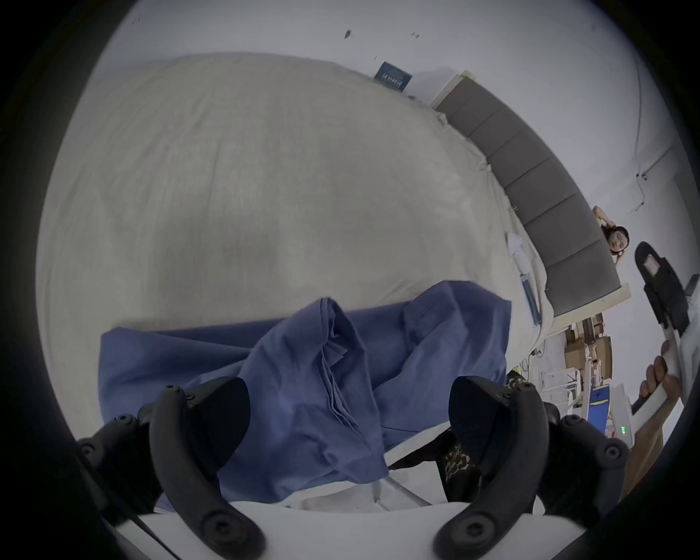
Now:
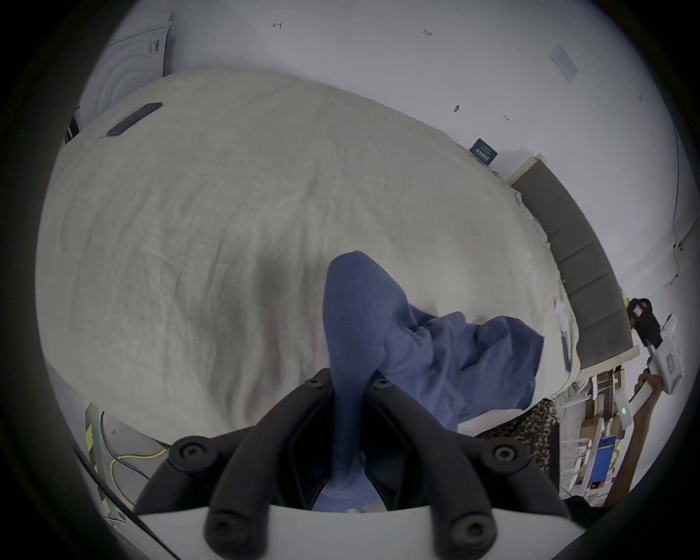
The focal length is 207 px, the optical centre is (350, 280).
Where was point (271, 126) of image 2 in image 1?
out of view
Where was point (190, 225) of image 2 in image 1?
out of view
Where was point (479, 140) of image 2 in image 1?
[385, 64]
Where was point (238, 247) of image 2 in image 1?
out of view
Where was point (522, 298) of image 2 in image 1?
[441, 241]
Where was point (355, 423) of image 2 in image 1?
moved
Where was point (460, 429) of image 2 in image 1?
[297, 493]
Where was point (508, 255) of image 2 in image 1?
[410, 178]
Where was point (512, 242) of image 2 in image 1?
[422, 161]
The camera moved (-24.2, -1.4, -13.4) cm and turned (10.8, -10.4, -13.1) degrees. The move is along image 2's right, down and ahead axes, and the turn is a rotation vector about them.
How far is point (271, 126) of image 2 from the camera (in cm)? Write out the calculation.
Match in image 1: out of view, so can't triangulate
Estimated depth ≈ 31.1 cm
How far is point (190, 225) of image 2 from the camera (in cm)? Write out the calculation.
Match in image 1: out of view, so can't triangulate
Estimated depth ≈ 18.6 cm
